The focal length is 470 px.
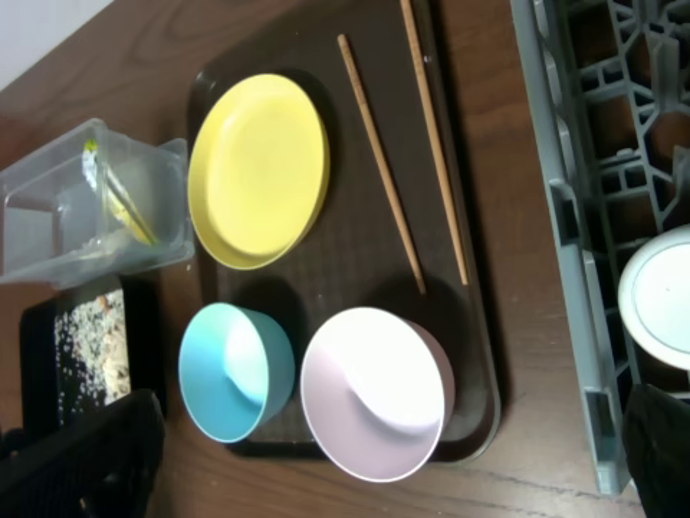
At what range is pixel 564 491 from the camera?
287 millimetres

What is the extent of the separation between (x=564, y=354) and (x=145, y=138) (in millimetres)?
537

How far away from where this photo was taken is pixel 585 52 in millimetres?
284

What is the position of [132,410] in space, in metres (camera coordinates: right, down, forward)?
(-0.039, 0.028, 0.089)

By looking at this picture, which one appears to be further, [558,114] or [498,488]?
[498,488]

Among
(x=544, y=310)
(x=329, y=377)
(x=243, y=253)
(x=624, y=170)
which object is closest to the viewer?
(x=624, y=170)

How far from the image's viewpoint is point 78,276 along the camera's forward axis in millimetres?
623

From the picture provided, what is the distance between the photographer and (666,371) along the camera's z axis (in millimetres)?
250

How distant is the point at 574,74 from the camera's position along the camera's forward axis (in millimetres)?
272

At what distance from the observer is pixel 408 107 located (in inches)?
14.46

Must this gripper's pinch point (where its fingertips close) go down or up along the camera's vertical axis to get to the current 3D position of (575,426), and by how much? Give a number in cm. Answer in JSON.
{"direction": "down", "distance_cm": 7.2}

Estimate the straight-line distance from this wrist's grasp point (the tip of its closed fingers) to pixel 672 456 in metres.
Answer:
0.05

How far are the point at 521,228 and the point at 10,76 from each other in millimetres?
931

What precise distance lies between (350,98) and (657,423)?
36.9 centimetres

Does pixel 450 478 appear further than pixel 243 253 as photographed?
No

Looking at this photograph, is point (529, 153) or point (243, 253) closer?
point (529, 153)

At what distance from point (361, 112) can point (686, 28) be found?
0.23 m

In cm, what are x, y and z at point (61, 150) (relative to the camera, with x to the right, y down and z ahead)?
(-30.3, -11.7, 52.3)

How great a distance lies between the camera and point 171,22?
0.58 m

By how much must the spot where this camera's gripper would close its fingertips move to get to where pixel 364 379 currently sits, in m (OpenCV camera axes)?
(0.008, 0.062, 0.279)

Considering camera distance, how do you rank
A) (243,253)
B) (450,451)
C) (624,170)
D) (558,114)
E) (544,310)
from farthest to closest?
(243,253), (450,451), (544,310), (624,170), (558,114)

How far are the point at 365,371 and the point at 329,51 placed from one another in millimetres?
282

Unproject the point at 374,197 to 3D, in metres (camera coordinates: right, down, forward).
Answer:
(0.025, -0.050, 0.384)

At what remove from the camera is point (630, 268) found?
0.603 feet

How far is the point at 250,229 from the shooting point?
1.533 feet

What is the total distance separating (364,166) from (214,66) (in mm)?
231

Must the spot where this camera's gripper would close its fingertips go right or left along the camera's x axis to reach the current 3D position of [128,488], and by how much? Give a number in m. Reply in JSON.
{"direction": "left", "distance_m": 0.047}
